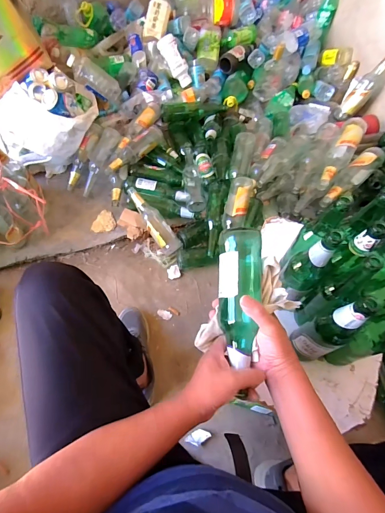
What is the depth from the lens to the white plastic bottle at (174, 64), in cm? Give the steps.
Opposite edges: (162, 36), (189, 86)
Real size across the line of sight ≈ 22.0 cm
Size in pixels = √((189 - 162)² + (86 - 36)²) = 57 px
Focal length ≈ 310 px
Distance = focal length · real size / size in pixels = 310 · 22.0 / 57 = 119.6 cm
